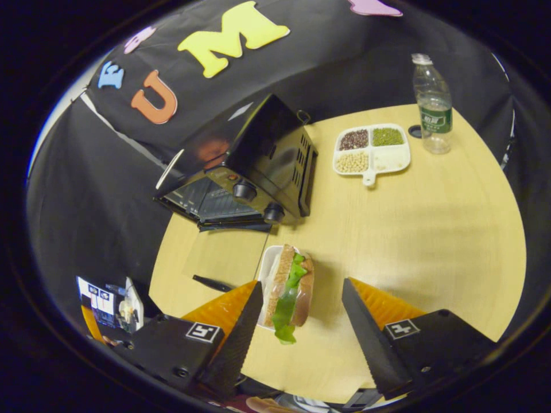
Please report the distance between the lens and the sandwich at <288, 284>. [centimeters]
16.3 cm
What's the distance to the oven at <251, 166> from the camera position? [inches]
9.5 in
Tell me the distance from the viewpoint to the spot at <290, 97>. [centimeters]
51.2 cm
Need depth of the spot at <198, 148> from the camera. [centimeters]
34.1 cm
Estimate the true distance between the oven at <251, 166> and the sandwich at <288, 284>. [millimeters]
170 mm
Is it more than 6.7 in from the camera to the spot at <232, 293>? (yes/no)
no
